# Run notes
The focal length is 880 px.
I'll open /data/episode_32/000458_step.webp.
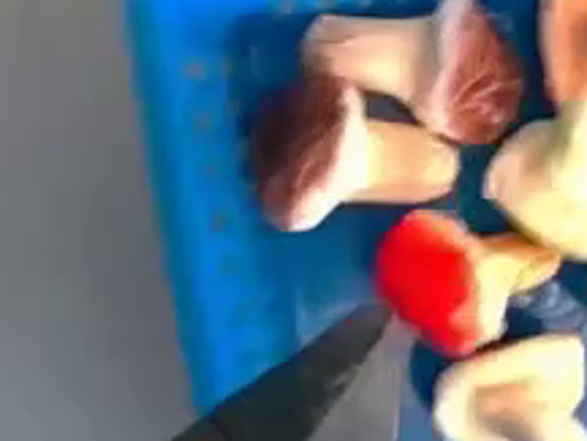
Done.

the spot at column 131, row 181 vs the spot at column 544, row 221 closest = the spot at column 544, row 221
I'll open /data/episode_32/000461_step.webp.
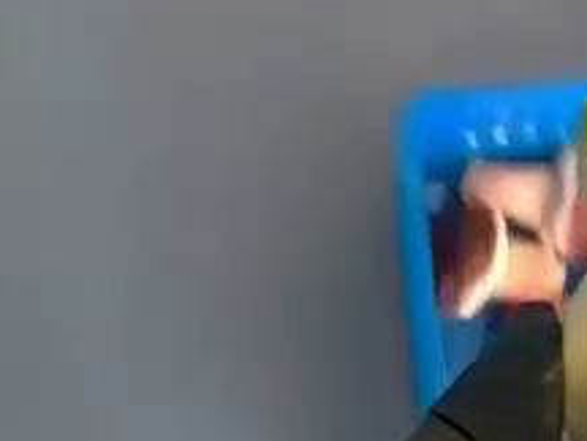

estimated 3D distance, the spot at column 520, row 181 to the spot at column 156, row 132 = 0.090 meters
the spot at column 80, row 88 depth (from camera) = 0.228 meters
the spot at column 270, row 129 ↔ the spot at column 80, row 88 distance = 0.046 meters
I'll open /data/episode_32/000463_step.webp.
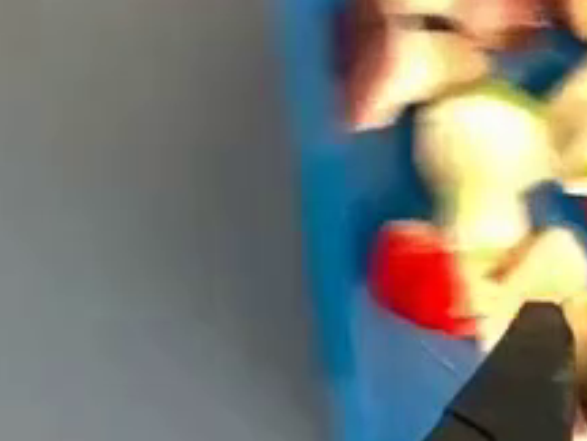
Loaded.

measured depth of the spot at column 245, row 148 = 0.195 meters
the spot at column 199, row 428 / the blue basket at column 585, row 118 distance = 0.106 meters
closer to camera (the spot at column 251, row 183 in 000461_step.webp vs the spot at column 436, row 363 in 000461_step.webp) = the spot at column 436, row 363 in 000461_step.webp
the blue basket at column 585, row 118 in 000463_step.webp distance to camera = 0.176 meters
